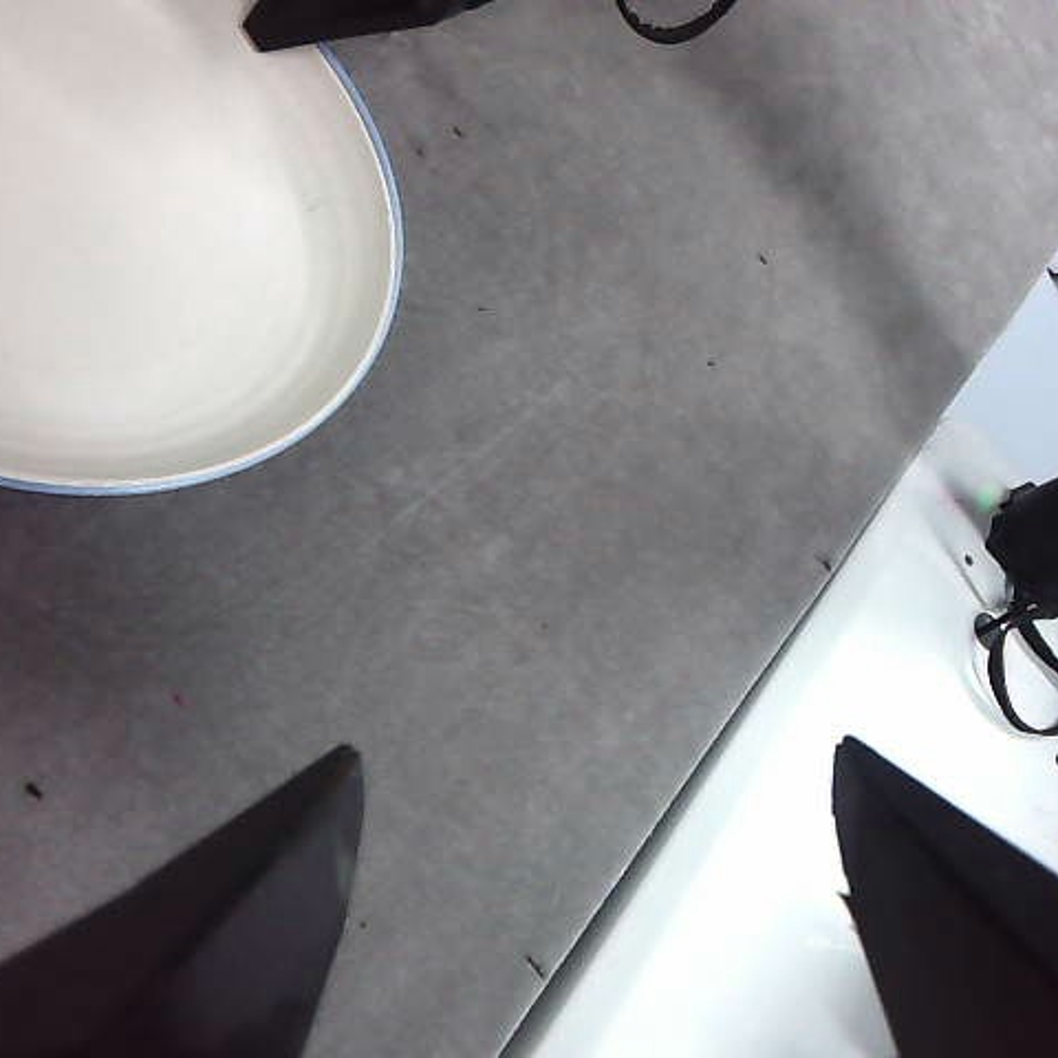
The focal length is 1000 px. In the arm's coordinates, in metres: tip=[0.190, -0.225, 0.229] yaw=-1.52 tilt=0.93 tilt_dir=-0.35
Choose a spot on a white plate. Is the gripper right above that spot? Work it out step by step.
White plate: pixel (146, 230)
Where the gripper would land: (271, 931)
Gap right in the picture ≈ -0.073 m
Gap up in the picture ≈ 0.195 m
Picture right, in the arm's axes = (cos(yaw), sin(yaw)) = (cos(-1.52), sin(-1.52)) = (0.051, -0.999)
Picture up, in the arm's axes = (-sin(yaw), cos(yaw)) = (0.999, 0.051)
Move = gap right * picture right + gap up * picture up = -0.073 * (0.051, -0.999) + 0.195 * (0.999, 0.051) = (0.191, 0.083) m
Target = tip + move = (0.190, -0.225) + (0.191, 0.083) = (0.381, -0.142) m
Distance to move = sqrt(0.191^2 + 0.083^2) = 0.208 m
Lined up (within 0.02 m)? 0.208 >= 0.02, so no
